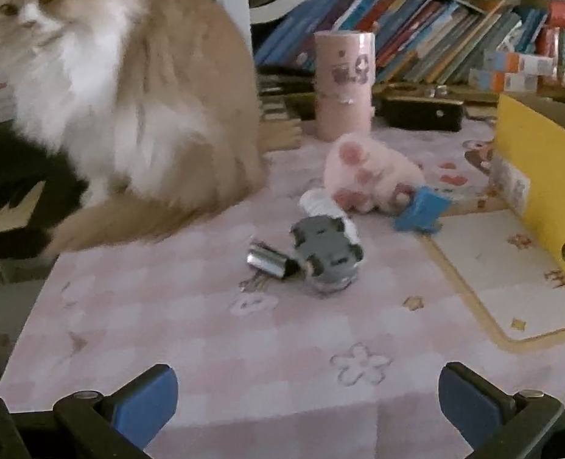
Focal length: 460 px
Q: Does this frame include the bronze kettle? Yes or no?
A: No
Q: camera to the point at [329, 272] distance pls
Use a full sentence.
A: Seen from the camera, the point at [329, 272] lies at a depth of 32.8cm.
Q: Which one is closer to the lens, the point at [305, 304] or the long-haired cat near [126, 101], in this image? Use a full sentence. Answer 'skip' if you can't see it.
A: The point at [305, 304] and the long-haired cat near [126, 101] differ in depth, and the closer of them is the point at [305, 304].
